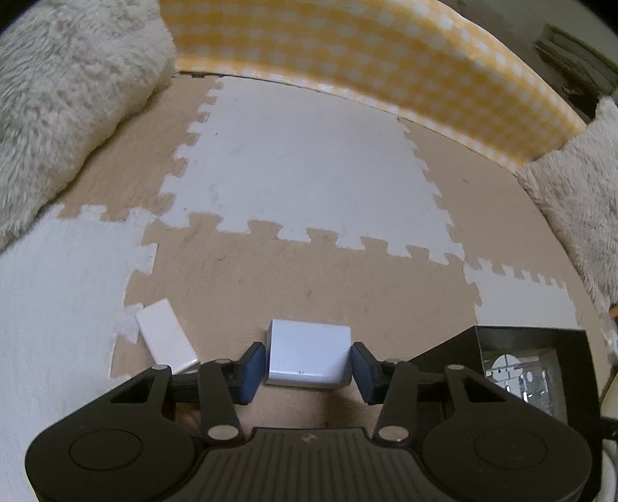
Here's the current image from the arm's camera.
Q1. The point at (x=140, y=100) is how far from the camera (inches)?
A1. 9.1 in.

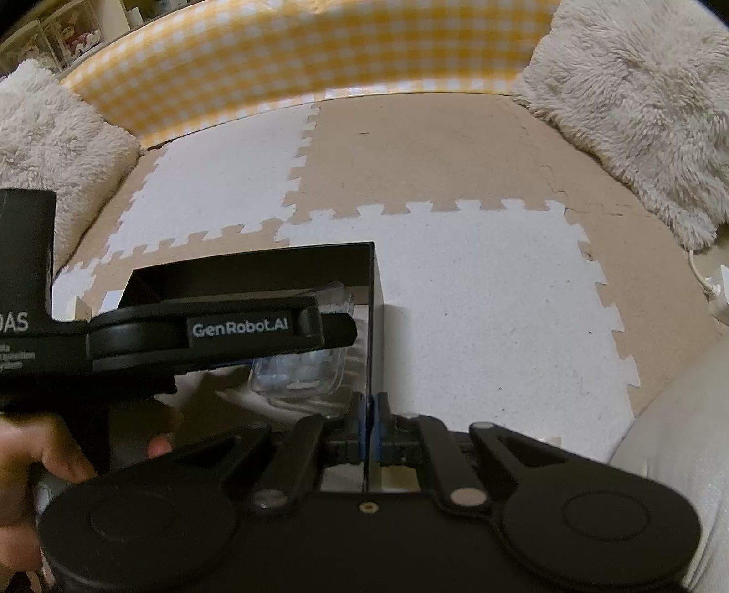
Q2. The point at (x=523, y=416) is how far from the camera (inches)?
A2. 8.1 in.

